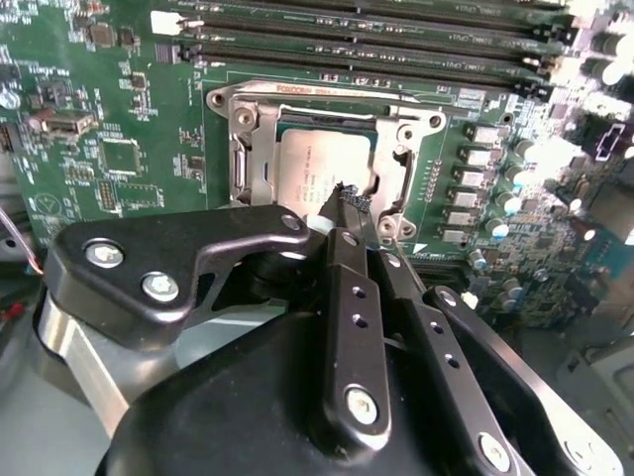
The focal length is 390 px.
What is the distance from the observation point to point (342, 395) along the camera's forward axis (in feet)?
0.21

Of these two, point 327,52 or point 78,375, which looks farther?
point 327,52

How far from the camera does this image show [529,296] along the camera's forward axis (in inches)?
8.88

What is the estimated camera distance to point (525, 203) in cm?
19.3

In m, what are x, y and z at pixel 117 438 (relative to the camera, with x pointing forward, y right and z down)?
(0.053, -0.027, 0.028)

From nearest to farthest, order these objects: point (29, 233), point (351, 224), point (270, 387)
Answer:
1. point (270, 387)
2. point (351, 224)
3. point (29, 233)

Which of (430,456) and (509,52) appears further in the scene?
(509,52)

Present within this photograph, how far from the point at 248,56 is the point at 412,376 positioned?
132mm

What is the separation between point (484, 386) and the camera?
0.10 meters

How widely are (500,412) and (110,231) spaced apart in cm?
9.9

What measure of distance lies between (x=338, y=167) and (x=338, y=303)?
99 millimetres

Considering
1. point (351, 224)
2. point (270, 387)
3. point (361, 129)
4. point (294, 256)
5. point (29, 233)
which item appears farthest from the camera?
point (29, 233)

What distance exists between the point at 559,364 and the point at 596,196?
3.58 inches

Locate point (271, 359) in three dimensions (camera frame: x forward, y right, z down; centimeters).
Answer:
(7.3, -0.8, 2.3)

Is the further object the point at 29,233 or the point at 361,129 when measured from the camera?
the point at 29,233

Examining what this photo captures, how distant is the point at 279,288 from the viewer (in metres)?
0.12

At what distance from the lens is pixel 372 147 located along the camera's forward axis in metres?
0.17

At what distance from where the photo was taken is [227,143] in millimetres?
175

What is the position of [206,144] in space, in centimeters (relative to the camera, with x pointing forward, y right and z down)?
(17.6, -4.9, -4.1)

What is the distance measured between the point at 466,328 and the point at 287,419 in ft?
0.21

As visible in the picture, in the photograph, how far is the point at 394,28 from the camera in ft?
0.49

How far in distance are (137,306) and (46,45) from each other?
0.479ft

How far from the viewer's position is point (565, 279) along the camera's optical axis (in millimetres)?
220
